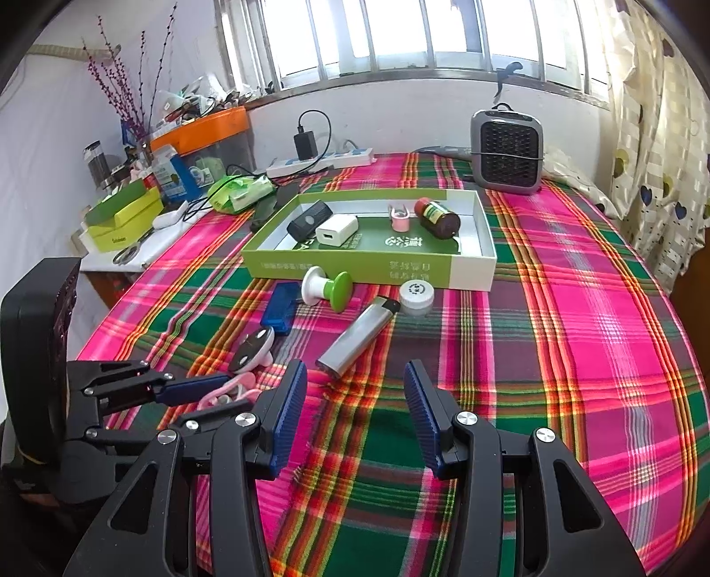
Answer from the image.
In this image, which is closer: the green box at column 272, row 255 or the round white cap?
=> The round white cap.
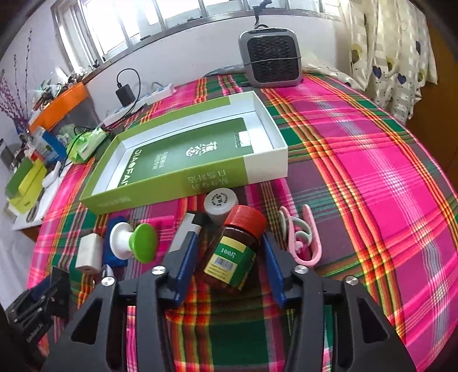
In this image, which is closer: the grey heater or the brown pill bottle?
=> The brown pill bottle.
